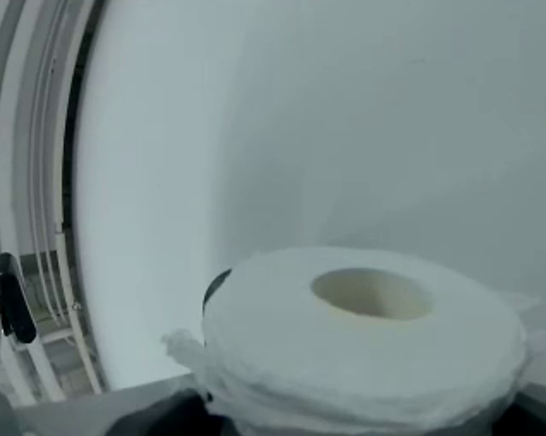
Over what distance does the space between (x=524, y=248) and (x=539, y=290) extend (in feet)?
0.096

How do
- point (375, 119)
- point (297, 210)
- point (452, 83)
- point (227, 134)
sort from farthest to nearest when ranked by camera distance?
1. point (227, 134)
2. point (297, 210)
3. point (375, 119)
4. point (452, 83)

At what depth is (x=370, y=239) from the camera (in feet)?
0.567

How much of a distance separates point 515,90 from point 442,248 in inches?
4.36

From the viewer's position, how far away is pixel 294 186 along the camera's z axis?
0.720 feet

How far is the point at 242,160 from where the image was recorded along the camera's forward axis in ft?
0.873

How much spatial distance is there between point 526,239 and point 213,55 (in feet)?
1.202

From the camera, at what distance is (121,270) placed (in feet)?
1.893

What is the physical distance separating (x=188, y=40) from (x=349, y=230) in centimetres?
37.1

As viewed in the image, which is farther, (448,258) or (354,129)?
(354,129)

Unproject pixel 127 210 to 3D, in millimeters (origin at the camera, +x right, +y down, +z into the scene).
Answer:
(-281, -19, 508)

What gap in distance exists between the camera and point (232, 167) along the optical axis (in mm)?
277

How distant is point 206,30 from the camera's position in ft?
1.070

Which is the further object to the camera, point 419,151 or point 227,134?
point 227,134

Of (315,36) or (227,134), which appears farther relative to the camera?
(227,134)

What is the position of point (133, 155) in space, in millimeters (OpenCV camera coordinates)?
(-260, -116, 484)

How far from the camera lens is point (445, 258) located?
0.446 feet

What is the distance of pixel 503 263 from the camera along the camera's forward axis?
111 millimetres

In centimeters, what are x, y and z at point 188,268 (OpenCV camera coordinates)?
(-11.5, 6.5, 35.5)

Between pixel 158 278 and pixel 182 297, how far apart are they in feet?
0.254

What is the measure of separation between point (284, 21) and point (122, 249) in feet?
1.700

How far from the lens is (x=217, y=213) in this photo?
0.986 feet

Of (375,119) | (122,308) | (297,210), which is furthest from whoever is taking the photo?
(122,308)
